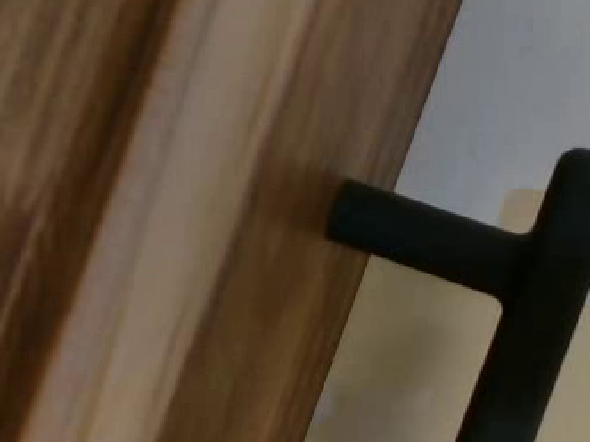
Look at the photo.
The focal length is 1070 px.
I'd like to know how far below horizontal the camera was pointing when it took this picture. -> Around 72 degrees.
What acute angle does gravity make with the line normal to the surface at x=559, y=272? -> Around 11 degrees.
